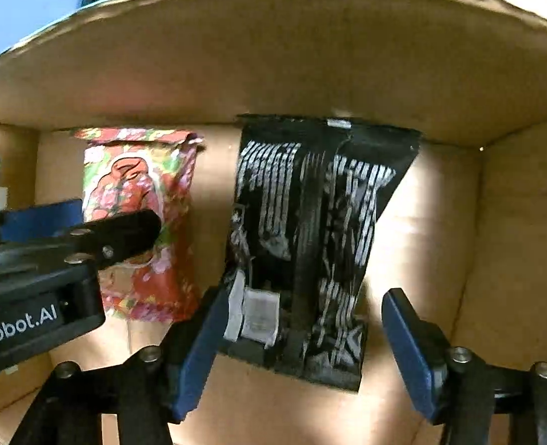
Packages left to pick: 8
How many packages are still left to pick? 8 packages
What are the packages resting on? They are lying on the bottom of a brown cardboard box.
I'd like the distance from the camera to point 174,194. The camera's distance to point 174,194 comes out to 163 mm.
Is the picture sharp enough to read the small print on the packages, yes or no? No
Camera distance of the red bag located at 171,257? The depth at the red bag located at 171,257 is 163 mm.
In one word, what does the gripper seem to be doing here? Picking
